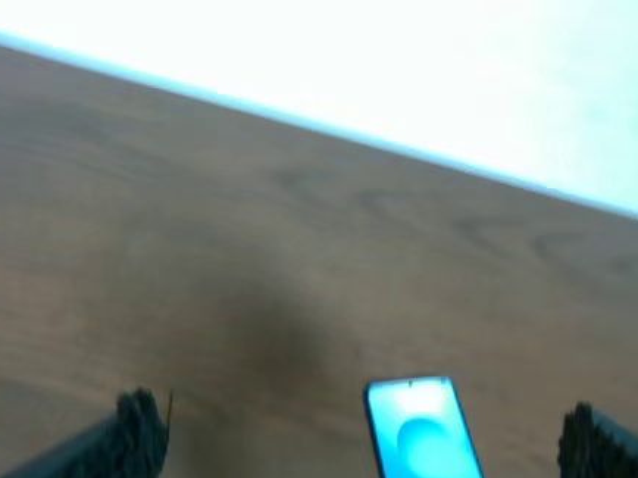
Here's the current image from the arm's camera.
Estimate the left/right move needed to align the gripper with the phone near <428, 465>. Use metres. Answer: From here, 0.047 metres right.
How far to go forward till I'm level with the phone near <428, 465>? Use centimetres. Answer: About 16.7 centimetres, forward only.
